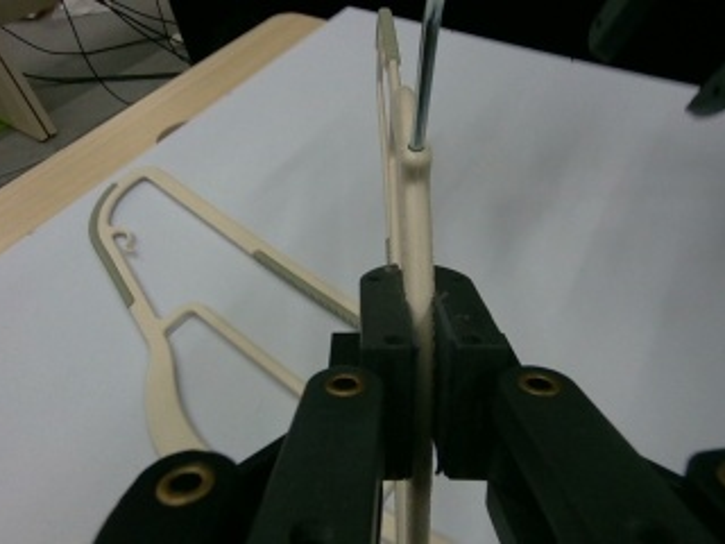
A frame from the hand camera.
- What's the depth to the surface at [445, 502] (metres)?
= 0.217
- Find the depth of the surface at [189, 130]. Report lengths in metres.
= 0.406
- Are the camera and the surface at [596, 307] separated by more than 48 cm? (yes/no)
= no
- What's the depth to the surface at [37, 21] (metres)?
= 2.007
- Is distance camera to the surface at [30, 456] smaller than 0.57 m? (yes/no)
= yes
